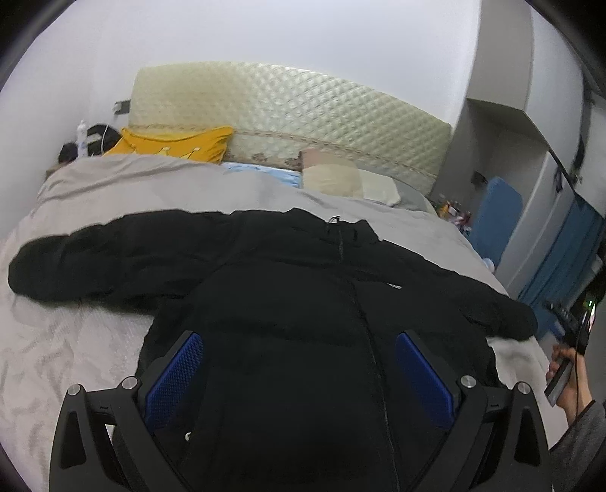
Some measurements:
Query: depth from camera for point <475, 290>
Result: 0.435 m or so.
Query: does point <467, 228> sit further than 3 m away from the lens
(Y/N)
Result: N
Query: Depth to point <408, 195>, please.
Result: I'd estimate 0.902 m.
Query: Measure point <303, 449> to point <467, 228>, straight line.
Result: Looks like 1.457 m.
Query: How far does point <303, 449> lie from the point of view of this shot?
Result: About 0.166 m from the camera.
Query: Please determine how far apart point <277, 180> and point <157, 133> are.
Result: I get 0.740 m.
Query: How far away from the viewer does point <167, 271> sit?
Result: 0.287 m, roughly.
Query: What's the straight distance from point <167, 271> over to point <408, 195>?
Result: It's about 0.949 m.
